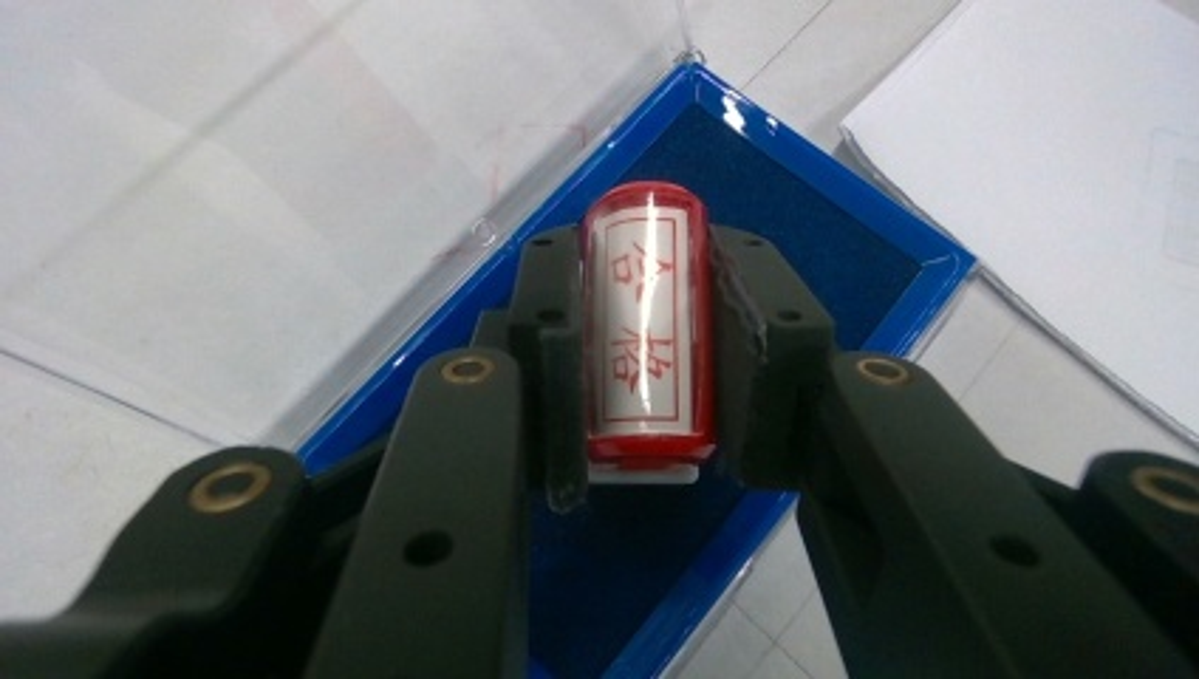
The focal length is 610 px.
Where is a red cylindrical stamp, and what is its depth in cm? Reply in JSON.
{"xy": [646, 270], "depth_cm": 10.4}
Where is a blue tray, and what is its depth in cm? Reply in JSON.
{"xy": [637, 558], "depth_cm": 12.0}
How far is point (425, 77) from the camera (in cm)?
17.0
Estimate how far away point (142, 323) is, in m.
0.150
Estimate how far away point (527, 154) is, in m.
0.162
